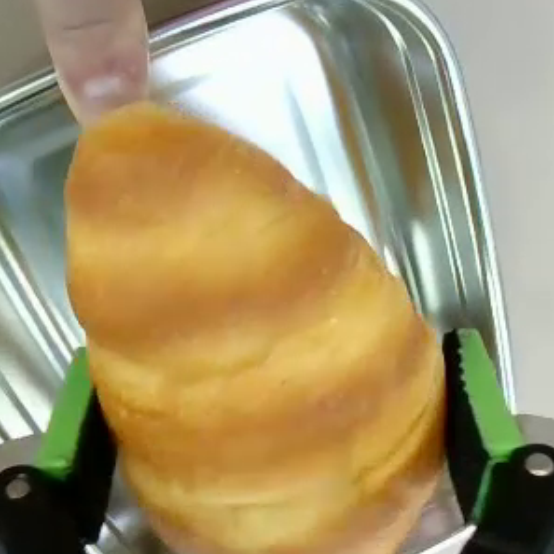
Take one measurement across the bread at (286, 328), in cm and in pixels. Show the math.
Real size ≈ 5.6 cm
Opposite edges: (97, 394), (404, 287)
Size in the image = √((404 - 97)² + (394 - 287)²) = 325 px
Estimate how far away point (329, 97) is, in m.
0.187
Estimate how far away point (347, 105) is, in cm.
18.8
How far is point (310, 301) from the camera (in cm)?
10.0
